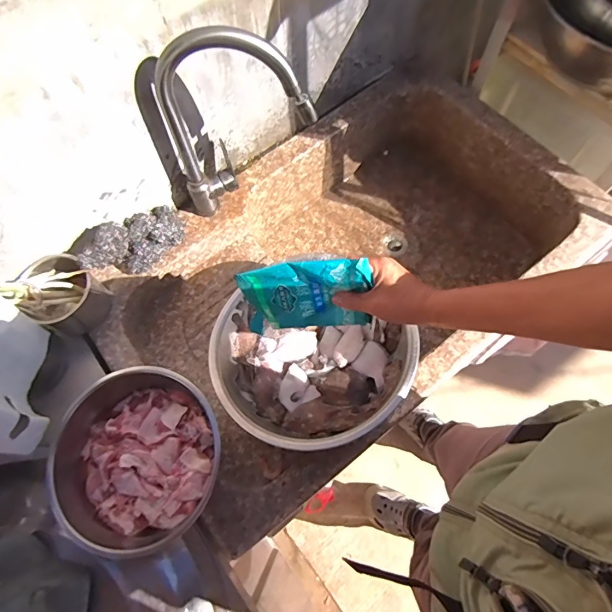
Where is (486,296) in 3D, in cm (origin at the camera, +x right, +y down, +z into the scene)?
(18.9, -0.9, 44.1)

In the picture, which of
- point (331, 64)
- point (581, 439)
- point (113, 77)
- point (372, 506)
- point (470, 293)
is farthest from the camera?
point (372, 506)

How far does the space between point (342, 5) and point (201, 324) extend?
0.59 m

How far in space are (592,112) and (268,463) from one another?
0.82 metres

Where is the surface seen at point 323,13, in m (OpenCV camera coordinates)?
(0.028, -0.469, 0.674)

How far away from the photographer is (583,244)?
0.72m

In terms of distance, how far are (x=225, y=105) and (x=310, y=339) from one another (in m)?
0.41

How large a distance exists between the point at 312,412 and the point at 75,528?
33.9 centimetres

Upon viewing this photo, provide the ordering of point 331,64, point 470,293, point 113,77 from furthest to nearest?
point 331,64, point 113,77, point 470,293

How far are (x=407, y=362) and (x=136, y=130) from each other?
20.41 inches

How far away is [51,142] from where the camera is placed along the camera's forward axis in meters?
0.55

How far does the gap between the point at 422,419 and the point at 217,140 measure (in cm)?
95.2

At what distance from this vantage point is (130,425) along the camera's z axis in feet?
1.99

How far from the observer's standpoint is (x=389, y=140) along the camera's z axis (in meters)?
1.03

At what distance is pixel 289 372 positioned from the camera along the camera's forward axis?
0.67m

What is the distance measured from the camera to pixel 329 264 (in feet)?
1.62

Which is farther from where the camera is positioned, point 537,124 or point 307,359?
point 537,124

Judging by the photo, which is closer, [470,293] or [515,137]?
[470,293]

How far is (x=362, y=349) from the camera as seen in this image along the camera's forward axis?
2.176 feet

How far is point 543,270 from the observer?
0.73 metres

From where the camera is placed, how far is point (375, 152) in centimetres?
102.9

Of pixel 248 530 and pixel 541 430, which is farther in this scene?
pixel 248 530

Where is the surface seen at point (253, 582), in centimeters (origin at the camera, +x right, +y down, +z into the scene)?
(-9.9, 52.5, 79.8)
